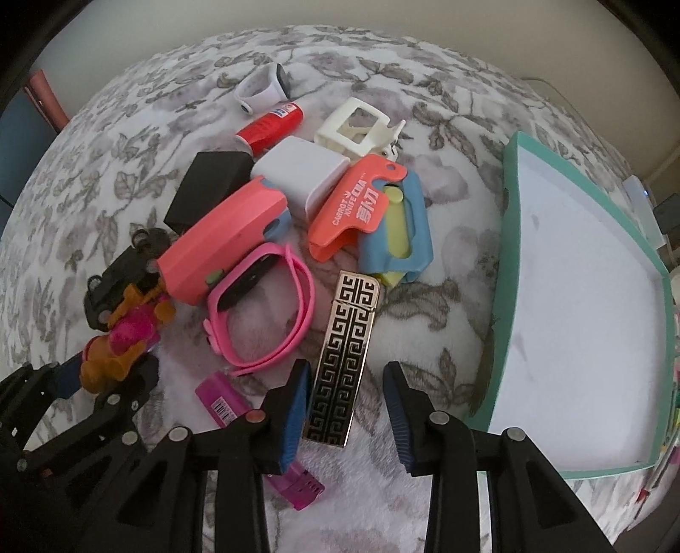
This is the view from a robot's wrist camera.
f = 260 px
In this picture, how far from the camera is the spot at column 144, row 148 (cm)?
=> Somewhere near 16.9 cm.
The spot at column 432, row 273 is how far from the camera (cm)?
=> Depth: 14.0 cm.
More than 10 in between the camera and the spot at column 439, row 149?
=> no
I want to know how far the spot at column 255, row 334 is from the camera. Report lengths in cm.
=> Somewhere near 12.9 cm.
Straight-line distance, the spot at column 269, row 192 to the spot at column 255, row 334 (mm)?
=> Somewhere around 71 mm.
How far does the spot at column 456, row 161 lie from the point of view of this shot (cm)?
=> About 16.4 cm.
